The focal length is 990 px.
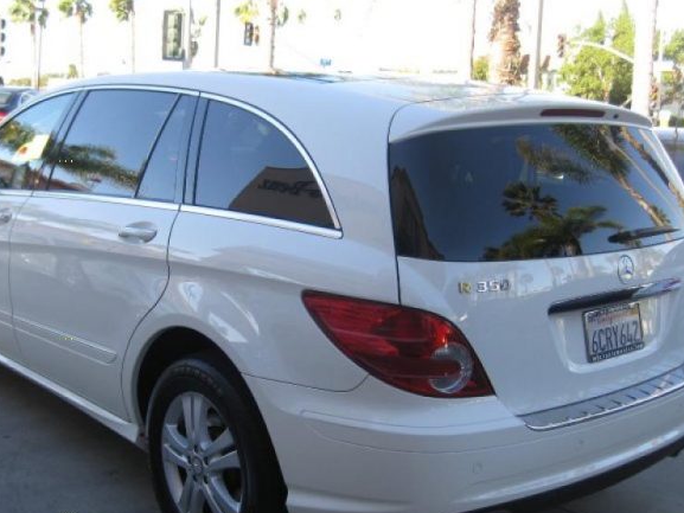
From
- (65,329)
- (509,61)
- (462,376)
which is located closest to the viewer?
(462,376)

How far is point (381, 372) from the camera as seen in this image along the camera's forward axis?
2974mm

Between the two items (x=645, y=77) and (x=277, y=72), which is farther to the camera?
(x=645, y=77)

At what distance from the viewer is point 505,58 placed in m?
15.0

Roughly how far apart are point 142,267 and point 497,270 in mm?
1404

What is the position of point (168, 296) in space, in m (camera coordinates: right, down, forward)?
(-0.63, 0.15, 3.59)

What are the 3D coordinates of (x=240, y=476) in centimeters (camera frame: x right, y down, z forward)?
(-36, 77, 346)

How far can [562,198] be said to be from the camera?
11.2ft

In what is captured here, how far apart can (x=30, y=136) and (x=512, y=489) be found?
3103 millimetres

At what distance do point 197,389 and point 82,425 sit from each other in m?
1.78

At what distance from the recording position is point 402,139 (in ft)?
10.4

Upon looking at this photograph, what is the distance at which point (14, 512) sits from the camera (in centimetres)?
396

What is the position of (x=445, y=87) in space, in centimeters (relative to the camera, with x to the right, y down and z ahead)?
(39, -65, 384)

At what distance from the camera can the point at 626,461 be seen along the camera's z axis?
134 inches

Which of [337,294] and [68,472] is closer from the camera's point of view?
[337,294]

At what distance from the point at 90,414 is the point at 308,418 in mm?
1560

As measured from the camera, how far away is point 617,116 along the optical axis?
384 centimetres

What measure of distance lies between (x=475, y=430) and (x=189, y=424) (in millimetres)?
1152

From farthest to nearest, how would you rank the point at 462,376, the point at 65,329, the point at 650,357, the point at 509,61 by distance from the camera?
the point at 509,61, the point at 65,329, the point at 650,357, the point at 462,376

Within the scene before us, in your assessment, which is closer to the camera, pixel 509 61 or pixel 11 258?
pixel 11 258

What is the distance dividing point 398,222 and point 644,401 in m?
1.12

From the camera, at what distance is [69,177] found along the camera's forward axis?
4461mm

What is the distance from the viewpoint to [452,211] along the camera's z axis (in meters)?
3.09
